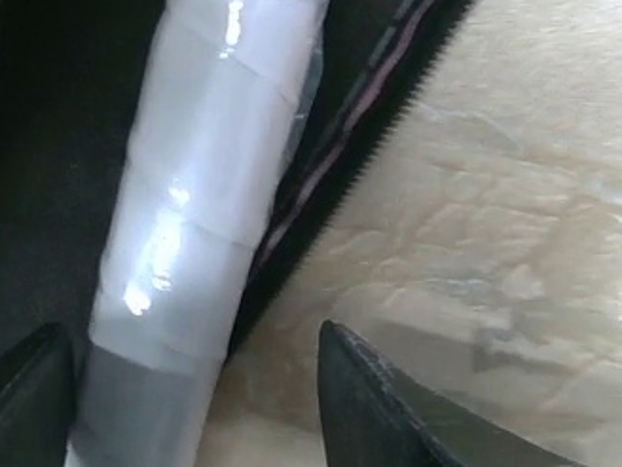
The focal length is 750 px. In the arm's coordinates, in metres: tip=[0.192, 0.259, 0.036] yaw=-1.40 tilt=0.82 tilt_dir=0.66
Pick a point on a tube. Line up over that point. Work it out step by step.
Tube: at (230, 57)
Where the gripper would land: (194, 340)
Offset right in the picture ≈ 0.013 m
Offset up in the picture ≈ 0.054 m
Picture right, in the arm's axes = (cos(yaw), sin(yaw)) = (cos(-1.40), sin(-1.40)) = (0.170, -0.985)
Picture up, in the arm's axes = (-sin(yaw), cos(yaw)) = (0.985, 0.170)
Move = offset right × picture right + offset up × picture up = 0.013 × (0.170, -0.985) + 0.054 × (0.985, 0.170) = (0.055, -0.004) m
Target = tip + move = (0.192, 0.259) + (0.055, -0.004) = (0.247, 0.255) m
Length of the move = √(0.055² + (-0.004)²) = 0.055 m
Lined up already (within 0.02 m)? 0.055 ≥ 0.02, so no
